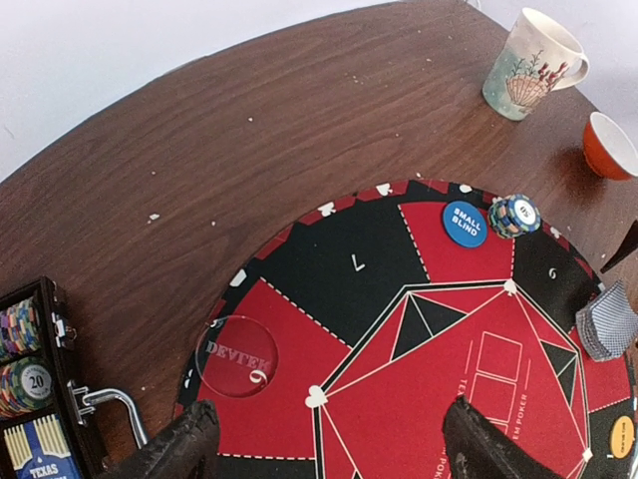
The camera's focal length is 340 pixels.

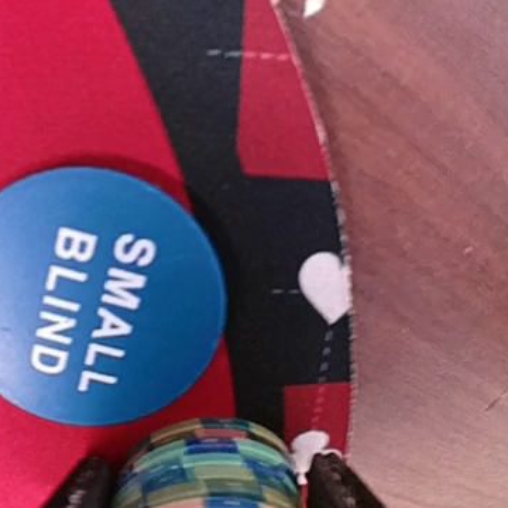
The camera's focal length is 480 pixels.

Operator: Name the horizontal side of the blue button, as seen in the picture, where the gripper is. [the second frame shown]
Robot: right
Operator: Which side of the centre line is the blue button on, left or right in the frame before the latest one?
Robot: right
